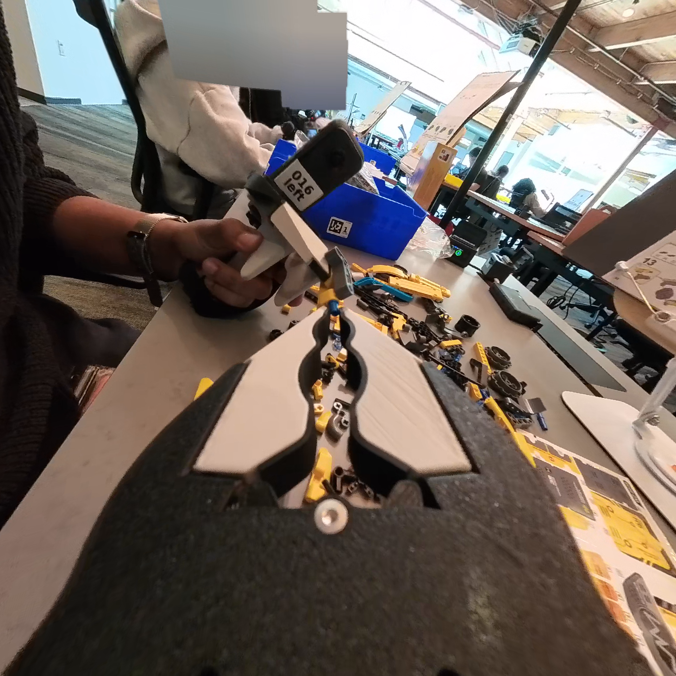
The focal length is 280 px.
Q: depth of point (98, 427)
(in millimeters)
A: approx. 166 mm
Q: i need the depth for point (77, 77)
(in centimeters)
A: approx. 309.6 cm
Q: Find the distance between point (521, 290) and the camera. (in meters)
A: approx. 0.744 m
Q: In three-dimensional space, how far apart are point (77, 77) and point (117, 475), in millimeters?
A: approx. 4958 mm
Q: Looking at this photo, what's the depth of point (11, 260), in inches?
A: approx. 8.3 in
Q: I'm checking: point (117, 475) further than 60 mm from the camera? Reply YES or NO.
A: YES
